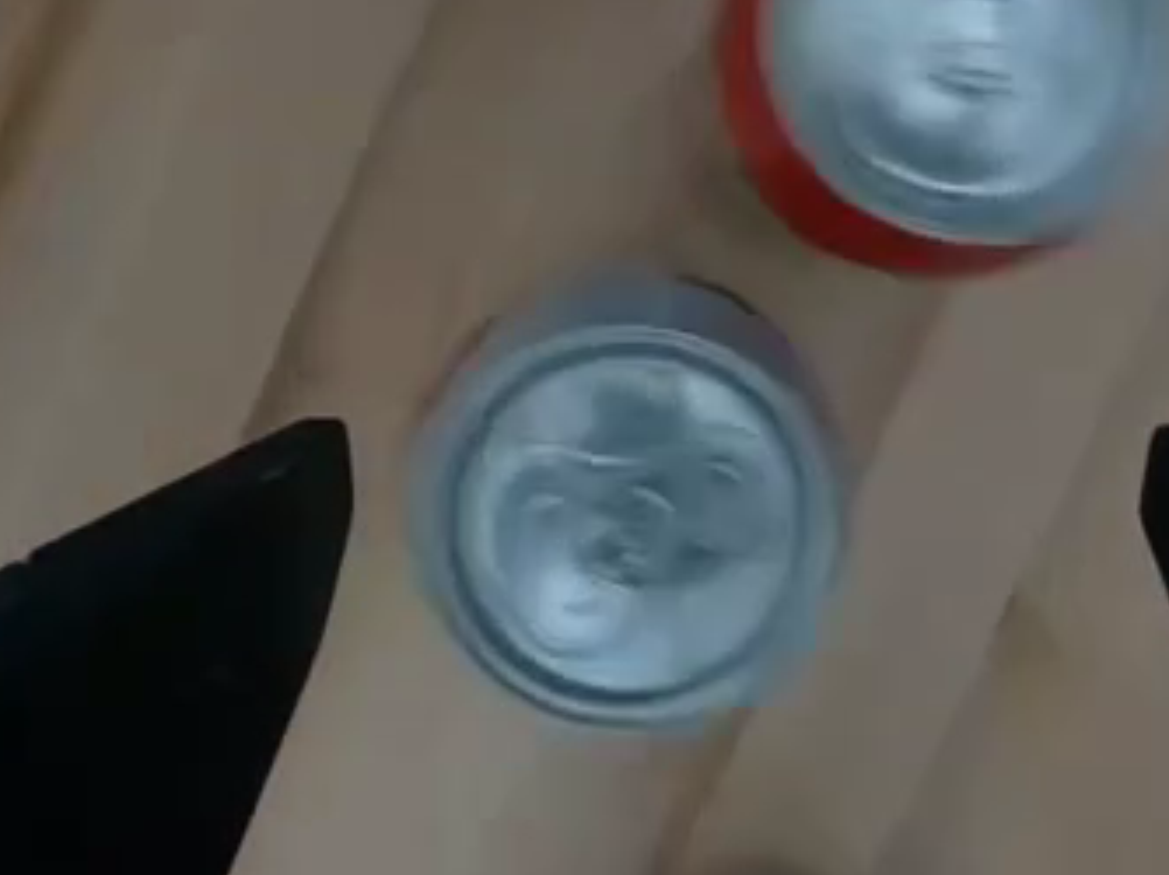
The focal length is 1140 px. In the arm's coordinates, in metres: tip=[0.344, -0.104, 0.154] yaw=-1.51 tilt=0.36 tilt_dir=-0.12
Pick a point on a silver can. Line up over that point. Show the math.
Silver can: pixel (621, 516)
Spot straight below the gripper: (713, 432)
Error right in the picture ≈ -0.013 m
Error up in the picture ≈ -0.011 m
Picture right, in the arm's axes = (cos(yaw), sin(yaw)) = (cos(-1.51), sin(-1.51)) = (0.061, -0.998)
Picture up, in the arm's axes = (-sin(yaw), cos(yaw)) = (0.998, 0.061)
Move = error right × picture right + error up × picture up = -0.013 × (0.061, -0.998) + (-0.011) × (0.998, 0.061) = (-0.012, 0.012) m
Goal = tip + move = (0.344, -0.104) + (-0.012, 0.012) = (0.332, -0.092) m
Distance to move = √((-0.012)² + 0.012²) = 0.017 m
Lined up to begin with (within 0.02 m)? 0.017 < 0.02, so yes
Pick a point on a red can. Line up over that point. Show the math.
Red can: pixel (964, 29)
Spot straight below the gripper: (713, 432)
Error right in the picture ≈ 0.033 m
Error up in the picture ≈ 0.052 m
Picture right, in the arm's axes = (cos(yaw), sin(yaw)) = (cos(-1.51), sin(-1.51)) = (0.061, -0.998)
Picture up, in the arm's axes = (-sin(yaw), cos(yaw)) = (0.998, 0.061)
Move = error right × picture right + error up × picture up = 0.033 × (0.061, -0.998) + 0.052 × (0.998, 0.061) = (0.054, -0.030) m
Goal = tip + move = (0.344, -0.104) + (0.054, -0.030) = (0.398, -0.134) m
Distance to move = √(0.054² + (-0.030)²) = 0.062 m
Lined up to begin with (within 0.02 m)? 0.062 ≥ 0.02, so no
